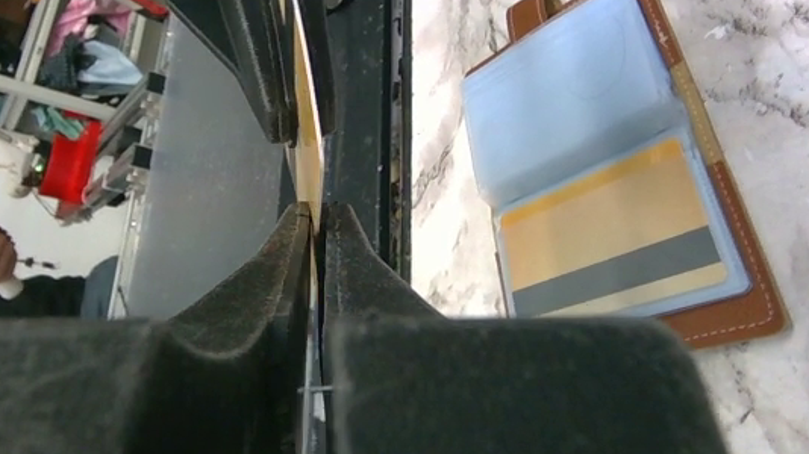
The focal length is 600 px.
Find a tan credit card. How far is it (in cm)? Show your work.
Pixel: (614, 241)
Opposite edges: (509, 279), (704, 207)
Span in pixels = √((704 − 509)² + (279 − 207)²) = 208 px
Physical span ≈ 8.4 cm
Depth = focal length × physical span / span in pixels = 600 × 8.4 / 208 = 24.2 cm
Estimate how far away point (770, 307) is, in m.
0.178
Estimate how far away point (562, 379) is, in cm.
3.1
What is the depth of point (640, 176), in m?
0.221
